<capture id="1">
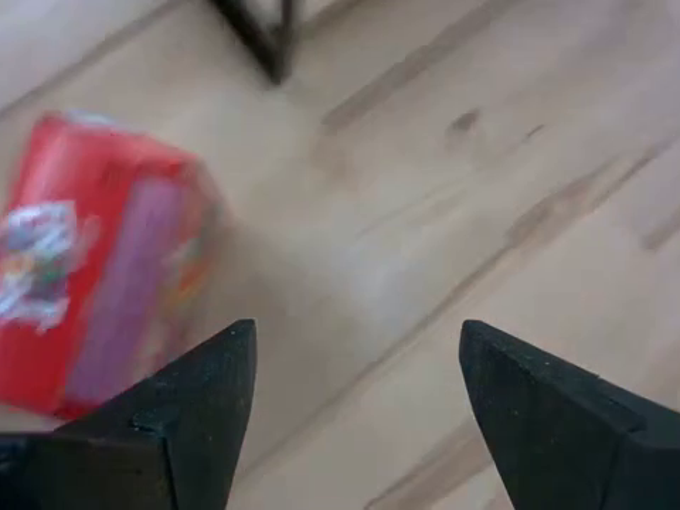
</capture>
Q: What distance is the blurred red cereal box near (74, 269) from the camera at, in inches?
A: 4.0 inches
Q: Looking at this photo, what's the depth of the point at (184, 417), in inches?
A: 2.5 inches
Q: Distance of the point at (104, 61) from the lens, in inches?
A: 8.8 inches
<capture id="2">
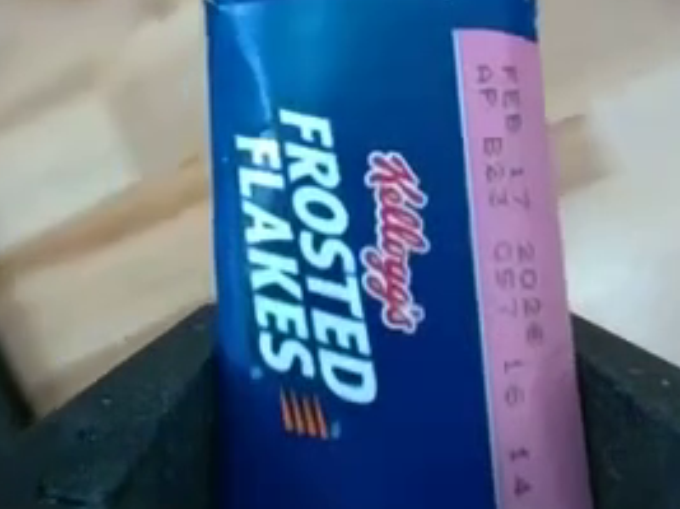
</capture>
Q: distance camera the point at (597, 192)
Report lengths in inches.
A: 10.3 inches
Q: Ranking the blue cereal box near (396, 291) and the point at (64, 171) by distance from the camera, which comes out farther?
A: The point at (64, 171)
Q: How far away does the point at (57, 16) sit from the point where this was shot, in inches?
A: 10.4 inches
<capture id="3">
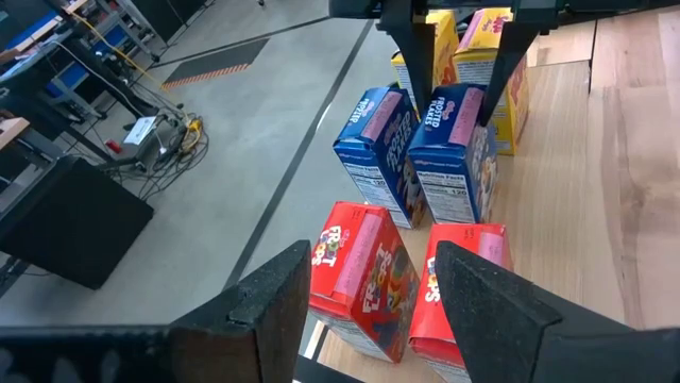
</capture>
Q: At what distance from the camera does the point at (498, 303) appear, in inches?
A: 2.8 inches
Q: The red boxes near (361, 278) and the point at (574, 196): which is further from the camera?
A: The point at (574, 196)
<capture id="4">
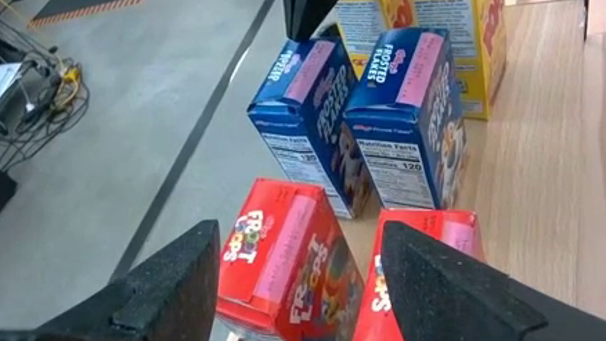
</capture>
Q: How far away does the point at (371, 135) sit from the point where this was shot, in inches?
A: 10.0 inches
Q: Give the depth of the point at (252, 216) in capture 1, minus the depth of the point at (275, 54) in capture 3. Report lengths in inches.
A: -112.9 inches
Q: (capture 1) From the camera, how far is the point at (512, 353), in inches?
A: 3.4 inches
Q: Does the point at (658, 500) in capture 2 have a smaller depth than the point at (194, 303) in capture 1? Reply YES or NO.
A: YES
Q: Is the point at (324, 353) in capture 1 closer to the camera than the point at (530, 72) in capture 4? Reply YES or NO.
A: YES
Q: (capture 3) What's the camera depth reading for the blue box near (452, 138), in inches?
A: 9.1 inches
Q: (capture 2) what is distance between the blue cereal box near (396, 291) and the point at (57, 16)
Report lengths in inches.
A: 8.6 inches
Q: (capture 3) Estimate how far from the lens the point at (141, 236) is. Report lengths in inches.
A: 86.2 inches
